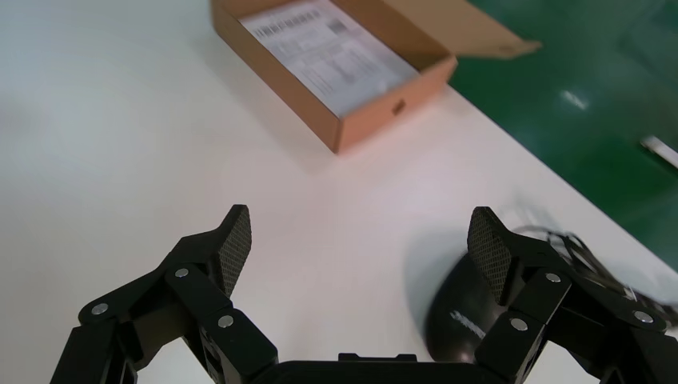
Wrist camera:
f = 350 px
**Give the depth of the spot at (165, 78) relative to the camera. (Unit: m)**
0.391 m

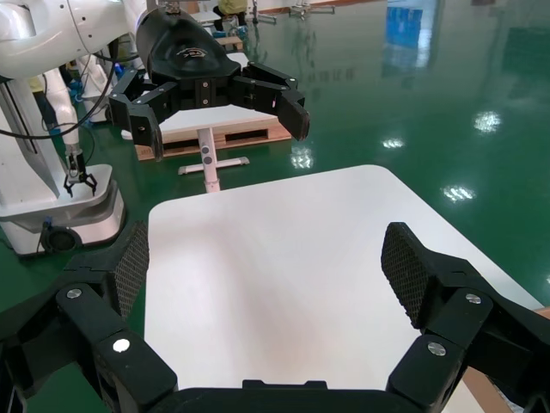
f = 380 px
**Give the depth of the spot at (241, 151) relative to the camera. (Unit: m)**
2.249 m

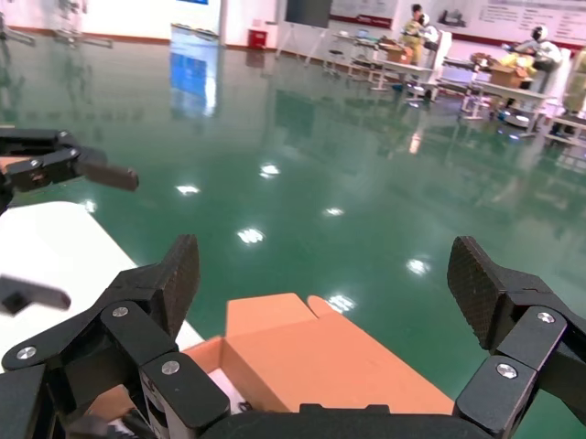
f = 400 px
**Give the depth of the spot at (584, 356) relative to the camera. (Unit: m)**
0.090 m

